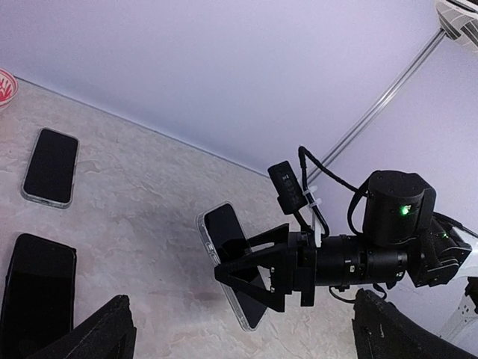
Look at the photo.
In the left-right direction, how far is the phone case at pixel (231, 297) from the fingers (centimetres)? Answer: left by 0.9 cm
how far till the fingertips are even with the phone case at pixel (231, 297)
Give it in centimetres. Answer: 12.2 cm
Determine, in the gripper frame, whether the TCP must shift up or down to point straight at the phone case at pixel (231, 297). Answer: down
